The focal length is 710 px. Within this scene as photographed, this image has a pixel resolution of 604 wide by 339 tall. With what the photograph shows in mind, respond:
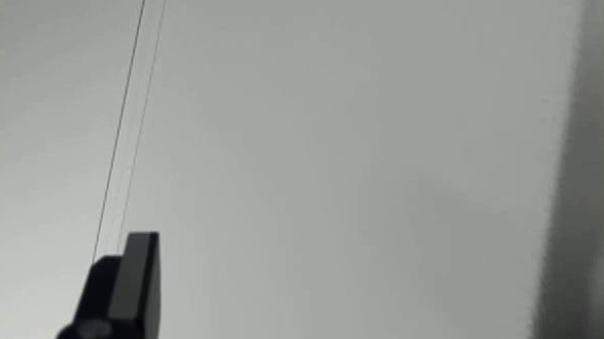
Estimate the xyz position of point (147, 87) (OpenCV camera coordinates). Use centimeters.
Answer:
(-16.5, -8.8, 74.0)

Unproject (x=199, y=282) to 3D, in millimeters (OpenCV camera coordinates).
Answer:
(-91, 100, 616)

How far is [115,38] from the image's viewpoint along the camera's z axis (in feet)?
2.63

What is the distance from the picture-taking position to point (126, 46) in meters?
0.79

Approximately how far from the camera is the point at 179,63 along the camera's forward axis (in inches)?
27.92

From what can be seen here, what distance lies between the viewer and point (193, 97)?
682mm

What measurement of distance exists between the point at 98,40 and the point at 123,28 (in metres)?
0.06

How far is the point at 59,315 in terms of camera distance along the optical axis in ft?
2.56

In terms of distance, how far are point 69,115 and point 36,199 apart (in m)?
0.12

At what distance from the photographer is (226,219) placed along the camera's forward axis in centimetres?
60.5

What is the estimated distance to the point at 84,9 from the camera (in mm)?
873

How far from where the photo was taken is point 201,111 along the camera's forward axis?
2.177 ft

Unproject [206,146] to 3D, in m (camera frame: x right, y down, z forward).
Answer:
(-0.089, -0.021, 0.645)

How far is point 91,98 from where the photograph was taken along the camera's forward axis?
2.695 feet
